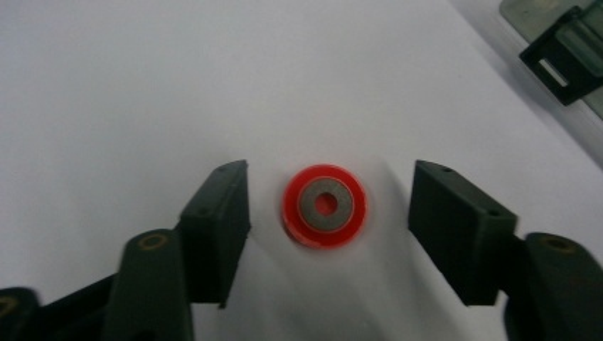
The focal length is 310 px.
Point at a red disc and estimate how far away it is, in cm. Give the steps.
Pixel: (317, 237)
Endpoints: (282, 206), (366, 206)
Apparent size = 366 - 282 = 84 px
Real size ≈ 2.9 cm
Depth = focal length · real size / apparent size = 310 · 2.9 / 84 = 10.7 cm
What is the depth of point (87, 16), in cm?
13.8
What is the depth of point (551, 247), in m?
0.061
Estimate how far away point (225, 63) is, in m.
0.130
